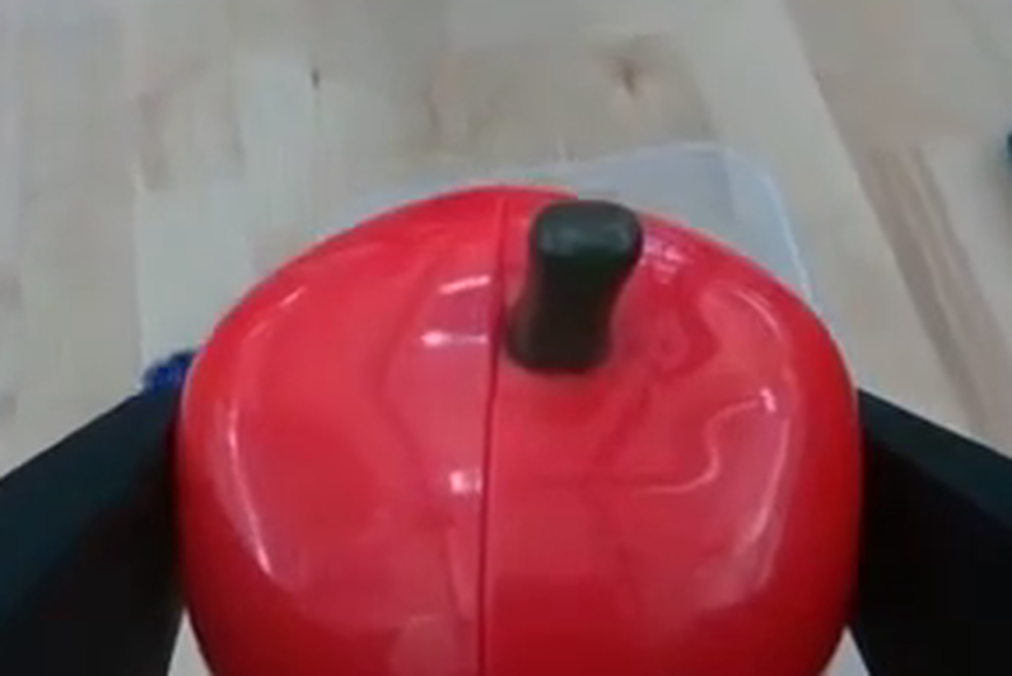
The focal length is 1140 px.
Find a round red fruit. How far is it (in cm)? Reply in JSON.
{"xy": [516, 502], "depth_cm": 7.7}
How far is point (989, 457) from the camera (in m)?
0.090
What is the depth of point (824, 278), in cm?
39.9
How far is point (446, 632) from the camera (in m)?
0.076
